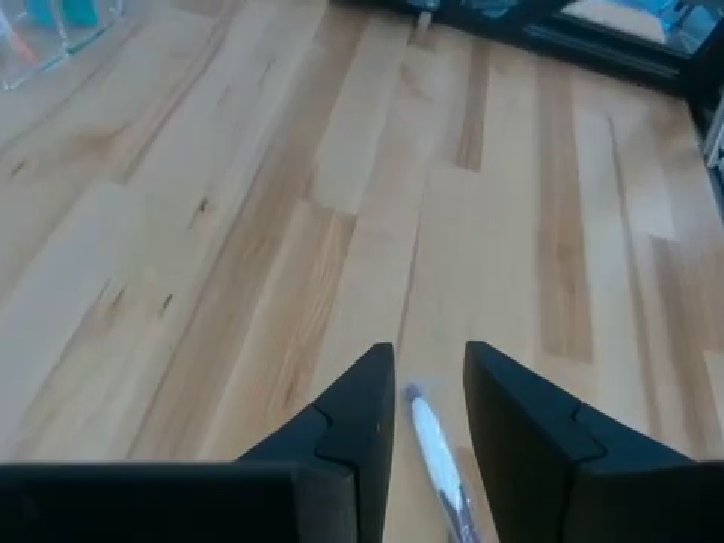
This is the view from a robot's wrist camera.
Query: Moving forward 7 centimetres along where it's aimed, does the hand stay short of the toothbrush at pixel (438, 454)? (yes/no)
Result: yes
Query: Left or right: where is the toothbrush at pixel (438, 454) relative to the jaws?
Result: right
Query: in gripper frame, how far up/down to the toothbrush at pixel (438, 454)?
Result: down: 12.4 centimetres
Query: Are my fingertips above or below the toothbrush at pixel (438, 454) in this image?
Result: above
